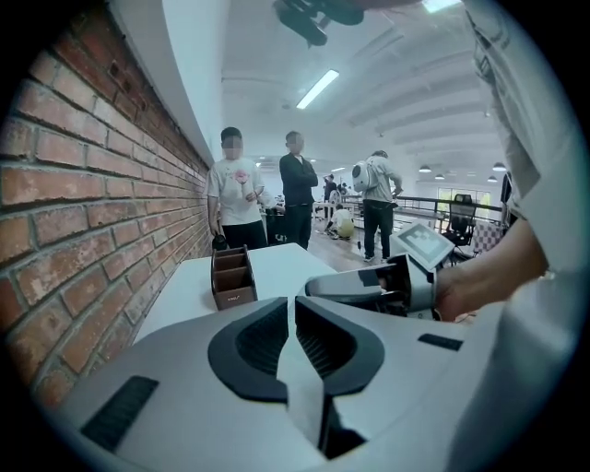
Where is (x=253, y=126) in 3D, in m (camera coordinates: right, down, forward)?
(-0.905, -2.411, 2.666)

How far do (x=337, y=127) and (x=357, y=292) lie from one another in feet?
14.564

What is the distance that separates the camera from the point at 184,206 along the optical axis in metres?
0.686

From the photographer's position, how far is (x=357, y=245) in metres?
2.518

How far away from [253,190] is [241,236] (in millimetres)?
422

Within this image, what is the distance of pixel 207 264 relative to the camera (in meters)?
0.533

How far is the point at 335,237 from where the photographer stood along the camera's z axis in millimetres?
2976

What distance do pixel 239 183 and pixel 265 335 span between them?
1.182 meters

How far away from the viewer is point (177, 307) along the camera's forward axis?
0.281m

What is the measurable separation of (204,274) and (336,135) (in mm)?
4308

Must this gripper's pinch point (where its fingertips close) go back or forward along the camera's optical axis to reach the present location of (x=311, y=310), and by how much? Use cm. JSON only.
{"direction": "back", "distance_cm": 2.8}

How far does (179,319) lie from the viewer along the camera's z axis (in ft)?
0.801

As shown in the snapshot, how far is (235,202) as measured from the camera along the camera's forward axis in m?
1.088

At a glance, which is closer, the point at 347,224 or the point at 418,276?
the point at 418,276

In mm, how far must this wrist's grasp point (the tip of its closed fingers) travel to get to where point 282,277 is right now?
354

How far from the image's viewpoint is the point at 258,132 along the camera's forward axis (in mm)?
2771

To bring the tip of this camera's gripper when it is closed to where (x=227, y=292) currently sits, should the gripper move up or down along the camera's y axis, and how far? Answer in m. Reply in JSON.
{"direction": "down", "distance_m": 0.087}

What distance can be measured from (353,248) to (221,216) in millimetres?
2205

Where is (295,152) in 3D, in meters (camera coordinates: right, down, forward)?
(0.031, -0.841, 1.353)

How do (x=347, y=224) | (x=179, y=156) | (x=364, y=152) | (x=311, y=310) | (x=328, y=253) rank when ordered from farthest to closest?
(x=364, y=152)
(x=347, y=224)
(x=328, y=253)
(x=179, y=156)
(x=311, y=310)

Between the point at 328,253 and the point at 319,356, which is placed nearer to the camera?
the point at 319,356

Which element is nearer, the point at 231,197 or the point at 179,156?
the point at 179,156

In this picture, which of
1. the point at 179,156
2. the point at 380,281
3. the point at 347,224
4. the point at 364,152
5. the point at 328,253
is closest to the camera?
the point at 380,281

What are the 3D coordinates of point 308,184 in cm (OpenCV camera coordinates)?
(16.4, -48.7, 138.9)

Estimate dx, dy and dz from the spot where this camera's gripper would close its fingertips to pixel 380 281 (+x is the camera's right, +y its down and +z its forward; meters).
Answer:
(0.087, 0.001, 0.021)

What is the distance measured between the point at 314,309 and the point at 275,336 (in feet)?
0.112

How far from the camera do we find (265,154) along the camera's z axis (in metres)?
3.045
